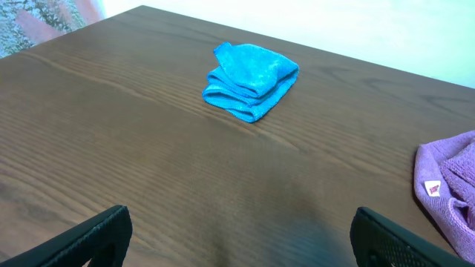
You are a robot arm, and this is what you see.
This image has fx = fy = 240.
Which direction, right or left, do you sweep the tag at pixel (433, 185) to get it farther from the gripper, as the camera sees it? Right
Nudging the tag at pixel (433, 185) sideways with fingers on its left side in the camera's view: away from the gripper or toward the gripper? Away from the gripper
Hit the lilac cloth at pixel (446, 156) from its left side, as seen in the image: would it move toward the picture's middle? No
